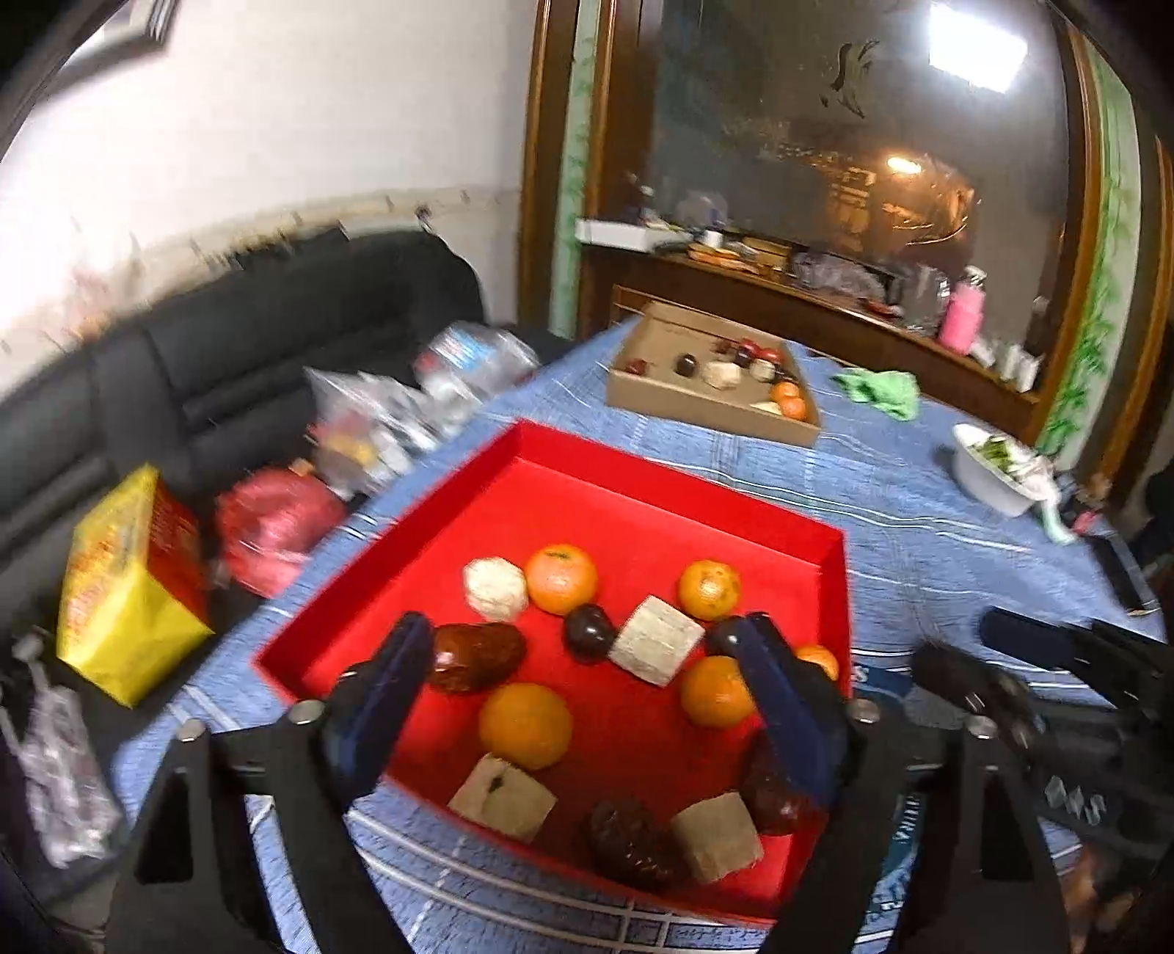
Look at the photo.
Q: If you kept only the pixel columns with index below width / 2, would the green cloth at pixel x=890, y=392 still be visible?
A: no
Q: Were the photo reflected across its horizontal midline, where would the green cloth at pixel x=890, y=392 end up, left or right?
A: right
